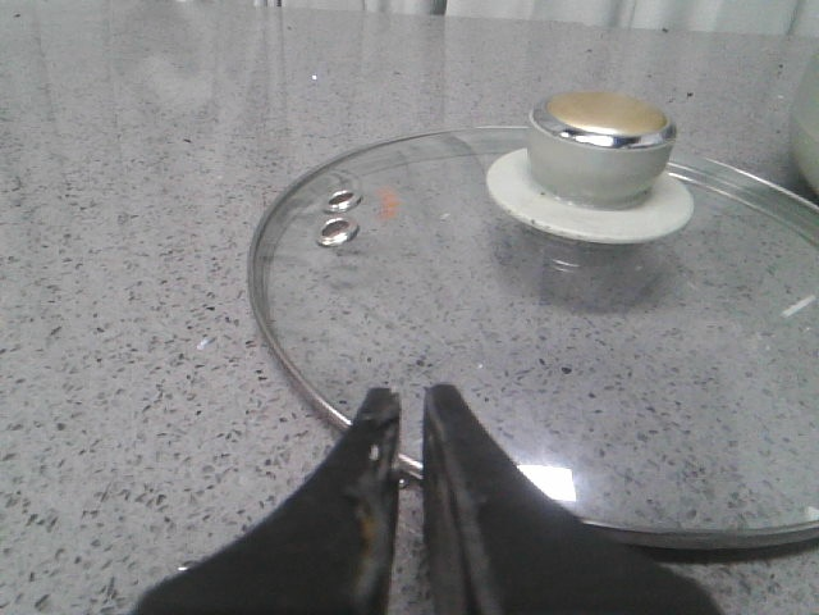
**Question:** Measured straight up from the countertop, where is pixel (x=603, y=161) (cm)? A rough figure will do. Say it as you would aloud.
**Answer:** five centimetres

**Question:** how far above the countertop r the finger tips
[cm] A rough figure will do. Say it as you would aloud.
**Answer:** four centimetres

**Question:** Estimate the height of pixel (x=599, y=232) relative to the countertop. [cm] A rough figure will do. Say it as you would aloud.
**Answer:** three centimetres

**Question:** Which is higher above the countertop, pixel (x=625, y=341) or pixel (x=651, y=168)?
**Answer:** pixel (x=651, y=168)

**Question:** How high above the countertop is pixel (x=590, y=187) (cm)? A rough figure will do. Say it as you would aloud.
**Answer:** four centimetres

